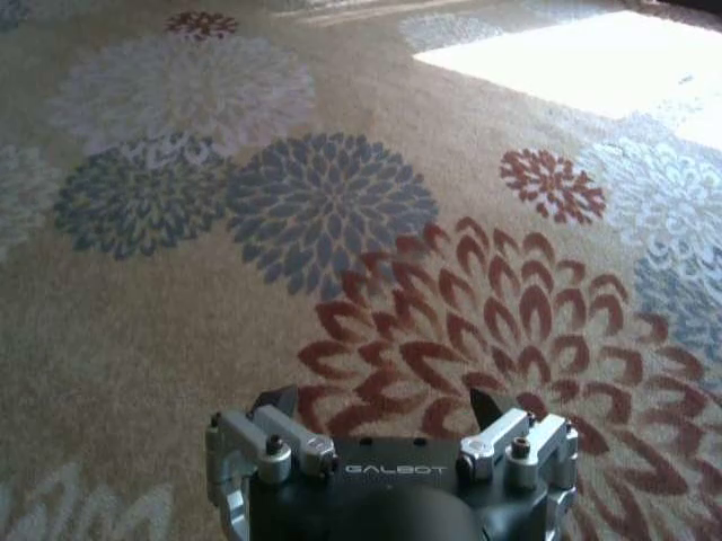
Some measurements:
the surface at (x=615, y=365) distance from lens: 47.3 centimetres
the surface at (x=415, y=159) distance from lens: 72.9 centimetres
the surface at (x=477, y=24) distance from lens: 131.8 centimetres
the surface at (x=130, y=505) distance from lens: 32.9 centimetres
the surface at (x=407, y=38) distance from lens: 114.4 centimetres
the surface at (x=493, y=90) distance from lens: 97.4 centimetres
